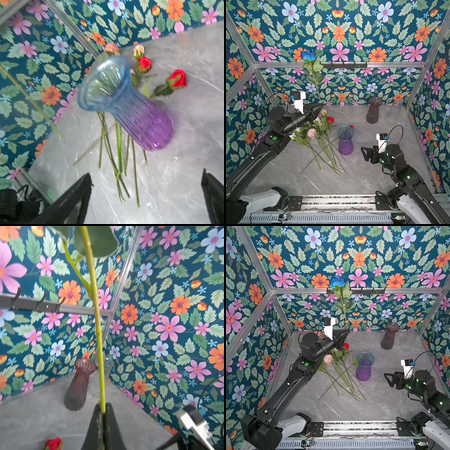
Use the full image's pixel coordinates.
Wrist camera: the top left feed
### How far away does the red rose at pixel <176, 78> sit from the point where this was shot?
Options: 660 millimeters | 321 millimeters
321 millimeters

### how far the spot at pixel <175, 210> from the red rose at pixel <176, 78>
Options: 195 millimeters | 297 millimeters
297 millimeters

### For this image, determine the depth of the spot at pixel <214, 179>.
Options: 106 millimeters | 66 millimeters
66 millimeters

